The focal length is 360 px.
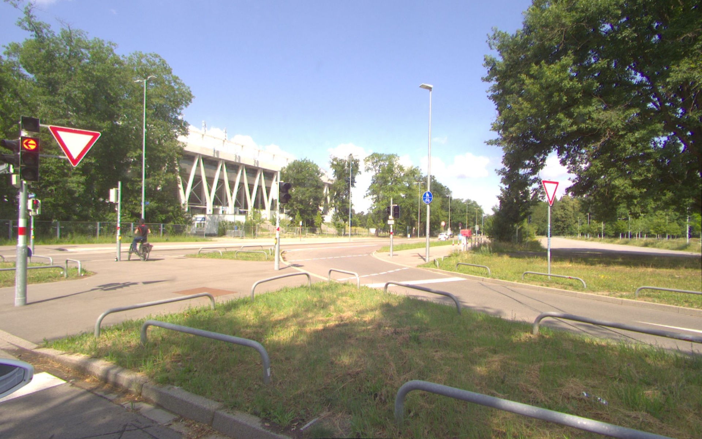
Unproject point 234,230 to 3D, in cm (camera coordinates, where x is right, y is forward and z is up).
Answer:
(-1949, 5994, -74)

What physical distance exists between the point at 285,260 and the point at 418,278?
816cm

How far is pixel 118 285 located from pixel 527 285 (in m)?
11.0

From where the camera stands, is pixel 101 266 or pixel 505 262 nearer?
pixel 101 266

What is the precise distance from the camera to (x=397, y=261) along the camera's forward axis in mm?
18868

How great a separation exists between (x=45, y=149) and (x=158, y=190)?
42.3 feet

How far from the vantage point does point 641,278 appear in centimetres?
1147

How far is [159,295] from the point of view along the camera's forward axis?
7.88 meters

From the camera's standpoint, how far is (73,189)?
37266 mm

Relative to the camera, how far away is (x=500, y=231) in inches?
1355

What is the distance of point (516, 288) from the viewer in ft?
34.0

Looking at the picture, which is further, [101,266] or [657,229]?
[657,229]

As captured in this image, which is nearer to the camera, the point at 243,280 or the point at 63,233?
the point at 243,280

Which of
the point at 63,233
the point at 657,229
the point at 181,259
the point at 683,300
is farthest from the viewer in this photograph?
the point at 657,229

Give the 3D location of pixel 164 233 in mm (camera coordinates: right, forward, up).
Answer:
(-24402, 46789, -899)

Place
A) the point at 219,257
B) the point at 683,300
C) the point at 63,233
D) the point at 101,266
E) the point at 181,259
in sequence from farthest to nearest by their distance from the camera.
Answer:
the point at 63,233
the point at 219,257
the point at 181,259
the point at 101,266
the point at 683,300

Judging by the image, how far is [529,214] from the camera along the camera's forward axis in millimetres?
31628

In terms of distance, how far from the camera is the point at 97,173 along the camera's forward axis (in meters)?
40.3

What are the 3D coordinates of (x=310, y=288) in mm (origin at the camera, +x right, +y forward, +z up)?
(-899, 7878, -1316)

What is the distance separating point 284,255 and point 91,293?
13.4 metres

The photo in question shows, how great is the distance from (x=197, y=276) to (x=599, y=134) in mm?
19271

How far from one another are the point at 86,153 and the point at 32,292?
3.37m

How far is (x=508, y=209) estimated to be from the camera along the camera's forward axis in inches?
1253
